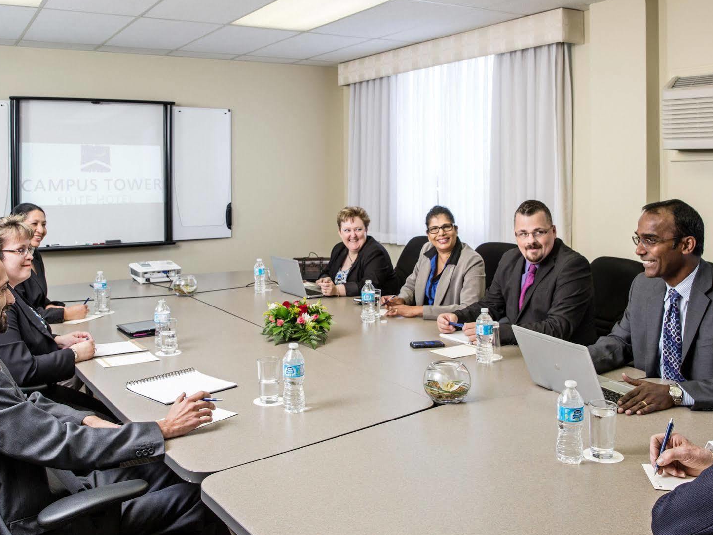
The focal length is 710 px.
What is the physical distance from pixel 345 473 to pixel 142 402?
0.97 metres

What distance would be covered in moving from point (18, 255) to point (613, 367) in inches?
102

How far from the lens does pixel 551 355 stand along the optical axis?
2.35m

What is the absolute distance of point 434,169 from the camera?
20.8 feet

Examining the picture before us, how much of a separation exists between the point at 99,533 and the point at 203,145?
5.56 metres

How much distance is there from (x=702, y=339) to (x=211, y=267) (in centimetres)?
534

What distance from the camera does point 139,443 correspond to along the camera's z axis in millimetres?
2007

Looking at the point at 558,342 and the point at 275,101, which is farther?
the point at 275,101

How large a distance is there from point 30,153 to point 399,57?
3327 mm

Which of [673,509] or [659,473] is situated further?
[659,473]

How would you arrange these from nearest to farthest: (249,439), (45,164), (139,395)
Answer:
(249,439), (139,395), (45,164)

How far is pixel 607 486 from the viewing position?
171cm

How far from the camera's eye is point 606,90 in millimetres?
4705

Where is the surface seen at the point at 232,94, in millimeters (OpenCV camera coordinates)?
(-1233, -1714, 7065)

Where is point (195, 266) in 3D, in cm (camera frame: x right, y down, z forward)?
(-159, -1, 706)

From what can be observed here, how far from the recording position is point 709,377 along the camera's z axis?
2.48 m

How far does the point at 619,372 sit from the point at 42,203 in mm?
5265

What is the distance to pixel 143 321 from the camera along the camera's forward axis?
3.88 metres

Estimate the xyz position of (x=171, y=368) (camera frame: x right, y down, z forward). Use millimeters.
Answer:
(-749, 409, 2904)

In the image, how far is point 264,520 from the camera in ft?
5.14

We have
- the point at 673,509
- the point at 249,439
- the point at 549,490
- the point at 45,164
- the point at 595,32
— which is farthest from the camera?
the point at 45,164

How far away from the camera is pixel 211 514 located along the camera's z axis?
6.80 ft

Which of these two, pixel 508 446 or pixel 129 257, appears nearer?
pixel 508 446
